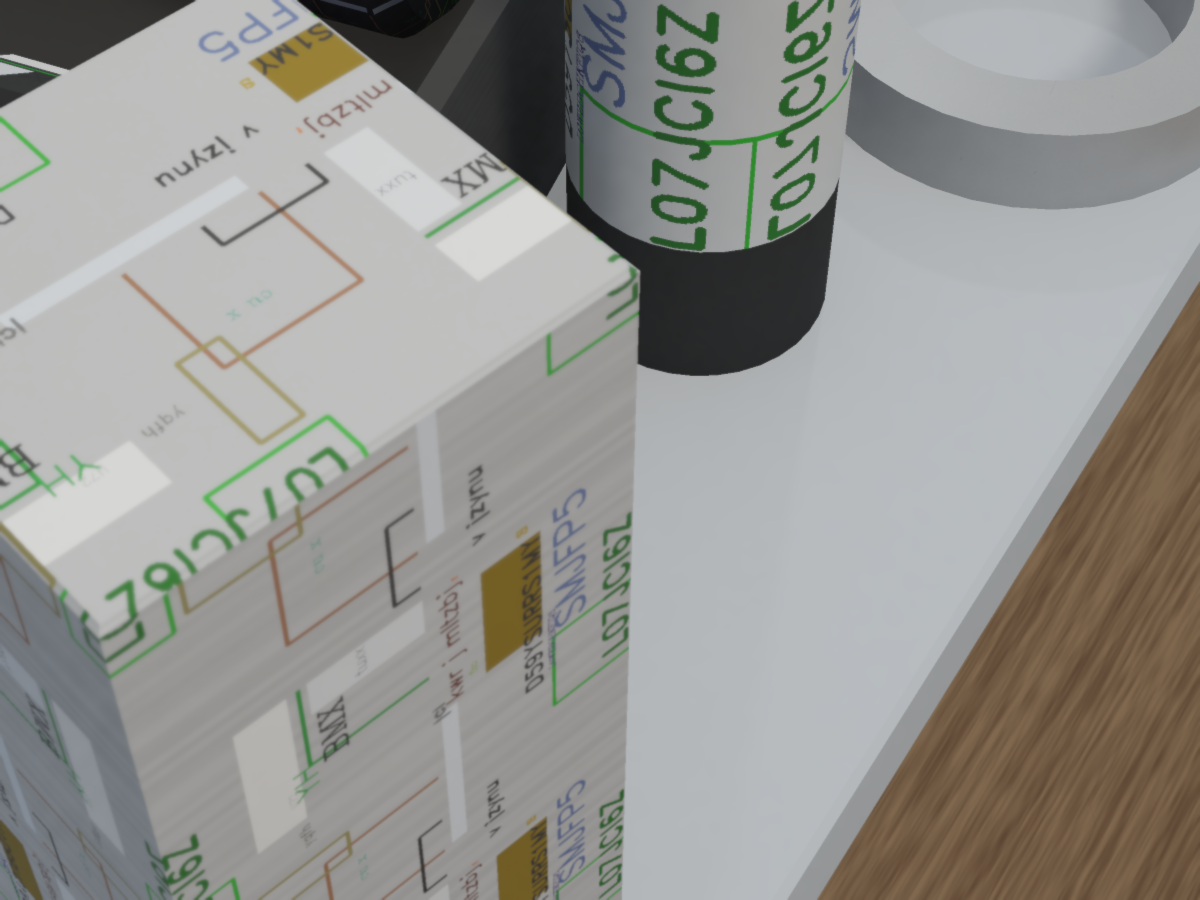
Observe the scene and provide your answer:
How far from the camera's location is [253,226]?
260mm

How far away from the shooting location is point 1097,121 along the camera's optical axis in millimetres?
542

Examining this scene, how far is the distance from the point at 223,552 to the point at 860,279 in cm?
32.8

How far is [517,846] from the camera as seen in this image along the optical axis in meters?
0.329

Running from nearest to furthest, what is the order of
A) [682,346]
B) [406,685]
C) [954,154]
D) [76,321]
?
[76,321]
[406,685]
[682,346]
[954,154]

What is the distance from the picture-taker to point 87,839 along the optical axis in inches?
11.33

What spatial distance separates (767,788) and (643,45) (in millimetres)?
146

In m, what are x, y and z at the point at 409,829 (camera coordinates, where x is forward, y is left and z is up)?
(0.301, 0.024, -0.049)

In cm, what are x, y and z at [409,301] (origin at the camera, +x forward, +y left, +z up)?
(25.4, 2.1, 1.6)

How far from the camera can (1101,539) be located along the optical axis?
1366mm

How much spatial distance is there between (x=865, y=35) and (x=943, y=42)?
0.138 ft

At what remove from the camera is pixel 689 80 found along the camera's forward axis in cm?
45.6

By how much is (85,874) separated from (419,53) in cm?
32.3

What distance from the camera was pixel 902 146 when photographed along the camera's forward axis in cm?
55.8

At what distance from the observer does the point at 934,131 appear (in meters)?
0.549

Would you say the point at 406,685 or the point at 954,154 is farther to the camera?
the point at 954,154

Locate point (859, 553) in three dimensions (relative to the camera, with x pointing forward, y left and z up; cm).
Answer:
(49.4, -5.4, -2.2)

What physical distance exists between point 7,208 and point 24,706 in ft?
0.189

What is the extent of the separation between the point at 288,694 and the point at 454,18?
1.187 feet

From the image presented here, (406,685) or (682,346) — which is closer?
(406,685)

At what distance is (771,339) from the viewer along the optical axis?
52.1 centimetres

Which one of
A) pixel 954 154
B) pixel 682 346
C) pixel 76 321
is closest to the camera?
pixel 76 321

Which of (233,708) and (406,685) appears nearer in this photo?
(233,708)
